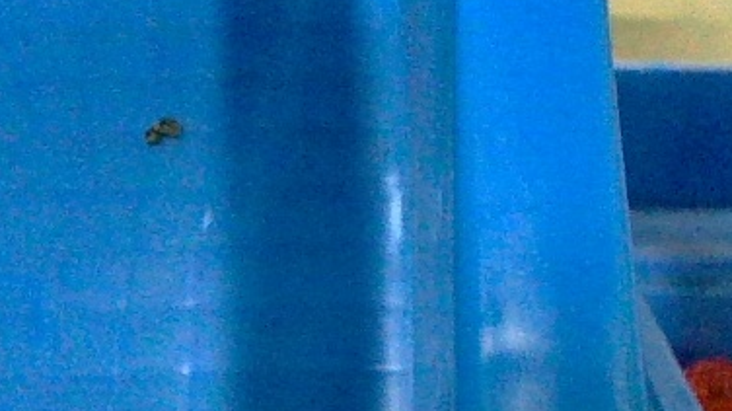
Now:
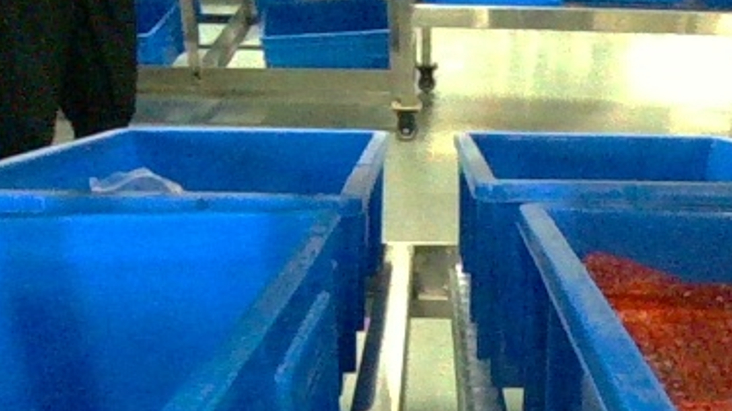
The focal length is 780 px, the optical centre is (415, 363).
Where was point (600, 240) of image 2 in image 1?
[706, 328]
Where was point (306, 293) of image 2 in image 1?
out of view
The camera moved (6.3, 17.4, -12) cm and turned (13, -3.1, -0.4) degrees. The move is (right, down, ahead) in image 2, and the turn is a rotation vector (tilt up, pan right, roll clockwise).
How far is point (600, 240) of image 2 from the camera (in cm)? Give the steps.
Match in image 1: (706, 328)
Lens distortion: small
Without the rotation = (706, 328) rotated by (-13, 3.1, 0.4) degrees = (760, 510)
Shift in y = 510 - 240 = 270 px
Pixels from centre = 510 - 363 = 147 px
Depth = (focal length * move down - pixels from centre * move ahead) / shift = (780 * 17.4 - 147 * (-12)) / 270 = (13572 - (-1764)) / 270 = 15336 / 270 = 56.8 cm
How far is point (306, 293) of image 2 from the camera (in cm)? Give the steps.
Match in image 1: out of view, so can't triangulate
Depth by eye ≈ 36.1 cm
